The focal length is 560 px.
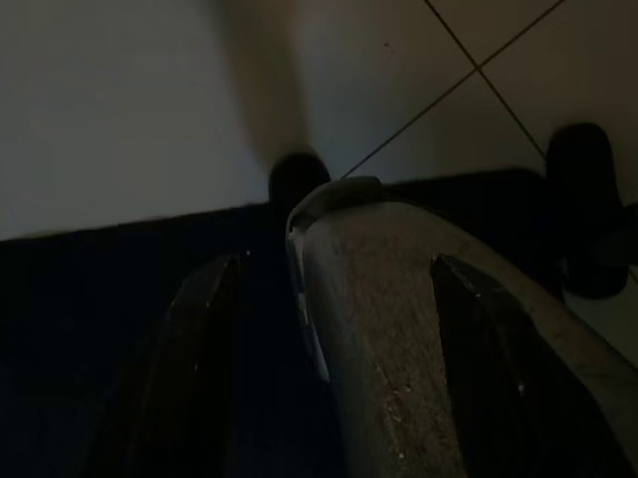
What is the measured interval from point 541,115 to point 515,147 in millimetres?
42

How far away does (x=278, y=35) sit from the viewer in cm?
54.7

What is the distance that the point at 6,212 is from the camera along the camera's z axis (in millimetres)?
581

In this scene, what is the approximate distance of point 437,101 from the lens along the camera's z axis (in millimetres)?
576

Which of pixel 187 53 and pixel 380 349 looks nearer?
pixel 380 349

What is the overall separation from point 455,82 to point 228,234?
0.283 metres

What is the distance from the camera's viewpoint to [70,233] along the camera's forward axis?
1.910 ft

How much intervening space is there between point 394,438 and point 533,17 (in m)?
0.557

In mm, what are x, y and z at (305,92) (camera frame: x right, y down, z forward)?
(-14, -151, 566)

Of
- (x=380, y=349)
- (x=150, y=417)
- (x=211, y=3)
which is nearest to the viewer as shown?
(x=150, y=417)

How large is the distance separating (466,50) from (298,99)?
0.584 ft

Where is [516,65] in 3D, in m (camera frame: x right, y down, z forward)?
(0.204, -0.179, 0.570)

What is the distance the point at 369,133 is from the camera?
22.84 inches

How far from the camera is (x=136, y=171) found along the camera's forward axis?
0.577m

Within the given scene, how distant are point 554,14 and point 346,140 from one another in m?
0.246

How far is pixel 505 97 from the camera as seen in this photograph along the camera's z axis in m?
0.578

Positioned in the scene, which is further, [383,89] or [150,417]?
[383,89]

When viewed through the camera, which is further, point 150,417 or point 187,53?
point 187,53

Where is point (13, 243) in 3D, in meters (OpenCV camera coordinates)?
(-0.322, 0.005, 0.570)

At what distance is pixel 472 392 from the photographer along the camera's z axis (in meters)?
0.092

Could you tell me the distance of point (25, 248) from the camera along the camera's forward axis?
57.0cm

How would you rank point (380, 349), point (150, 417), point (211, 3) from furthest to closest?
point (211, 3), point (380, 349), point (150, 417)

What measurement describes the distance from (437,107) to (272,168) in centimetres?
18.3
